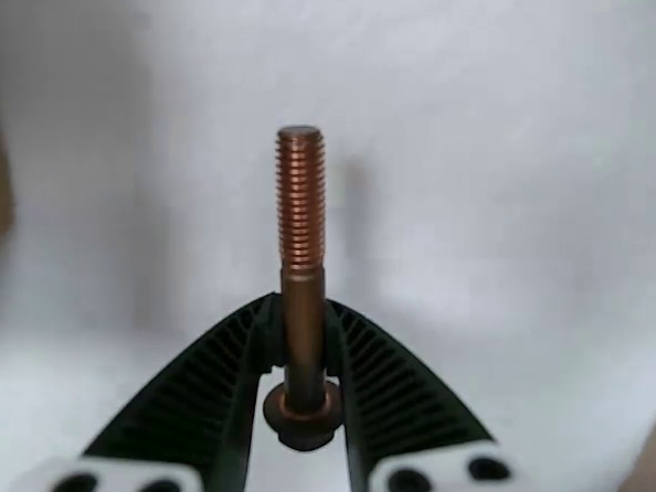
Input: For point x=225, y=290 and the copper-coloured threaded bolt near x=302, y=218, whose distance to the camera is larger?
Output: Point x=225, y=290 is more distant.
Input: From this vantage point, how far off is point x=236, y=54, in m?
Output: 0.119 m or so.
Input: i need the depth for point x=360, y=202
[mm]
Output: Roughly 134 mm from the viewpoint.
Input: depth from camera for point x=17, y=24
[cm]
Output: 11.6 cm from the camera.
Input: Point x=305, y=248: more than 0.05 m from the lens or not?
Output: Yes.
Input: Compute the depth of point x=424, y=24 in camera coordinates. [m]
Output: Roughly 0.116 m from the viewpoint.
